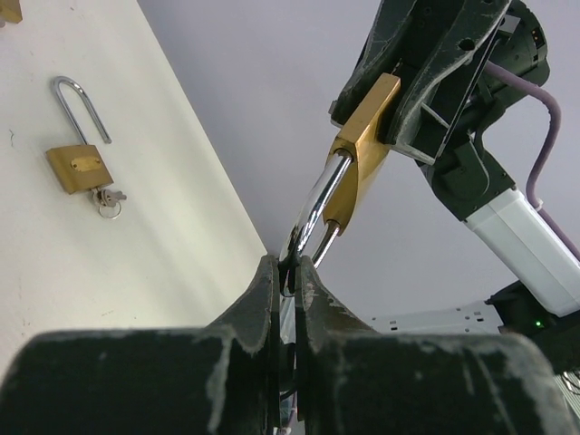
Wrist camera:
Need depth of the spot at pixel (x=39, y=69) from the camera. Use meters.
0.360 m

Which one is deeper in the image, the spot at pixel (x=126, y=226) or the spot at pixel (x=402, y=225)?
The spot at pixel (x=402, y=225)

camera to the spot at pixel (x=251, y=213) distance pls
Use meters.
0.771 m

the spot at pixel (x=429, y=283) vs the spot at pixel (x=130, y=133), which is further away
The spot at pixel (x=429, y=283)

